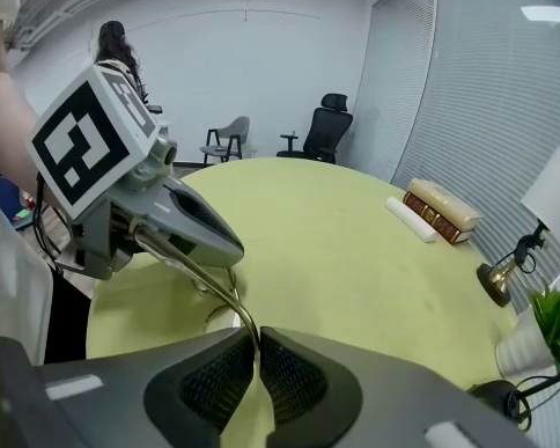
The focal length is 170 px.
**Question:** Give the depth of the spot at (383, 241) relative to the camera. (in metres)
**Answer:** 0.340

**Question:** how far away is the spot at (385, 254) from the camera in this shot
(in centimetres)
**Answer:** 30.6

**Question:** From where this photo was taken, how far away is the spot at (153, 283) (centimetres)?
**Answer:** 17.3

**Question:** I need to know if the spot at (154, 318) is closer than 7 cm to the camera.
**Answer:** No

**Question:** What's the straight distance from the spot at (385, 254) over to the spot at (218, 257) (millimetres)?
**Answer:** 302

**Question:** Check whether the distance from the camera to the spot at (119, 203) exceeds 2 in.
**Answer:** Yes

